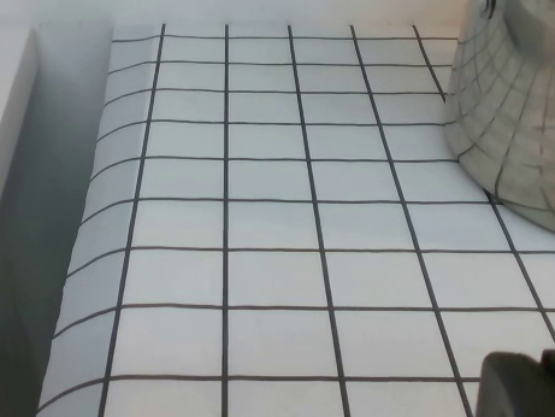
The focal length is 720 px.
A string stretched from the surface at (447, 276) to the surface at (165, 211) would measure 14.9 centimeters.
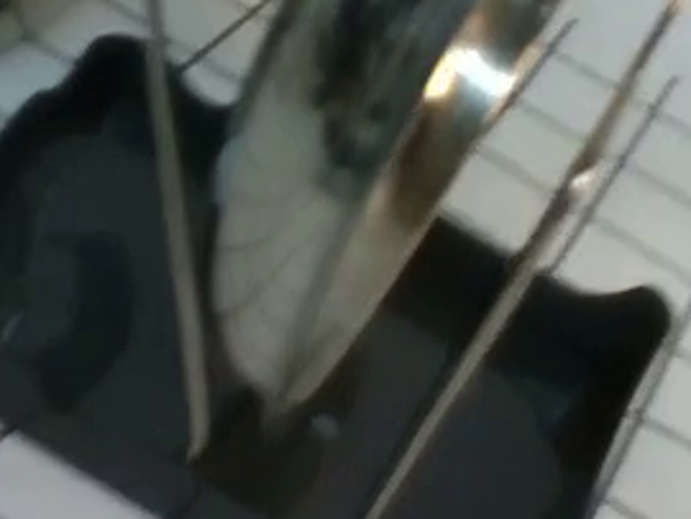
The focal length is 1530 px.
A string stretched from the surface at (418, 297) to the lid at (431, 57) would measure 21.9 centimeters.
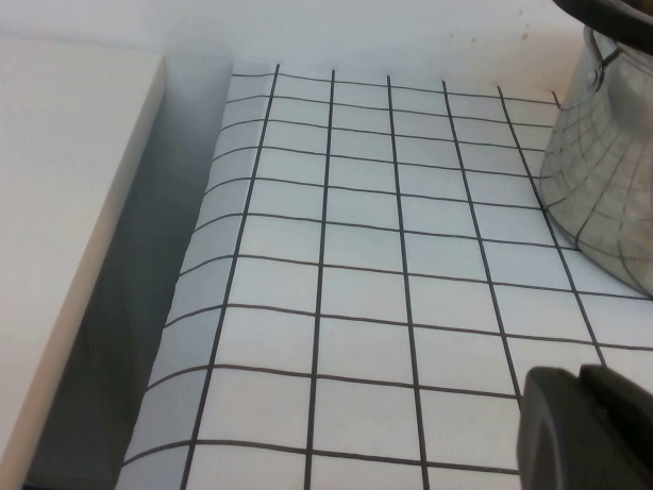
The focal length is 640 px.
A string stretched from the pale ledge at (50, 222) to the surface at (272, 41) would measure 26.2 centimeters.
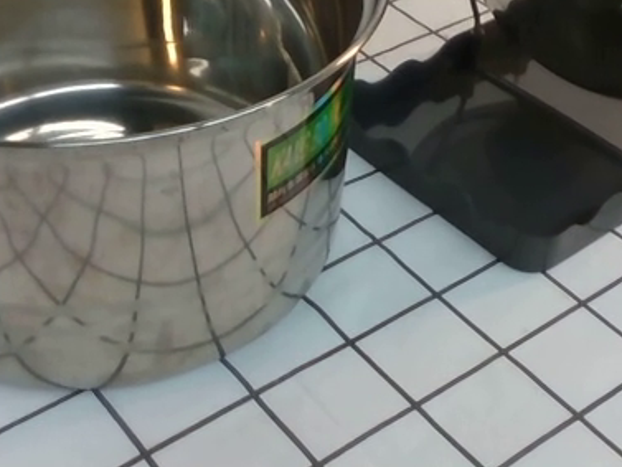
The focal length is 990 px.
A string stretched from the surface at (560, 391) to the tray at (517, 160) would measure 13.6 centimeters.
